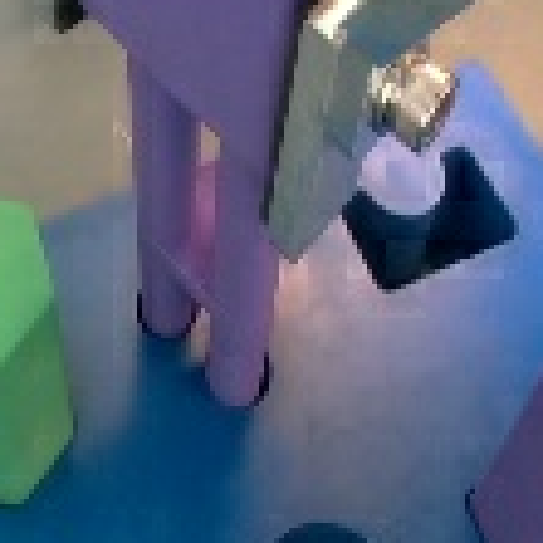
Where along the depth axis is the point at (66, 61), counting from the camera?
A) 34 cm B) 17 cm
A

For the point at (85, 525) and the point at (486, 222), which is farther from the camera?
A) the point at (85, 525) B) the point at (486, 222)
B

depth of the point at (134, 403)
A) 37 cm B) 21 cm C) 65 cm
B

For this image, determine the depth of the point at (481, 119).
A) 28 cm B) 56 cm
A

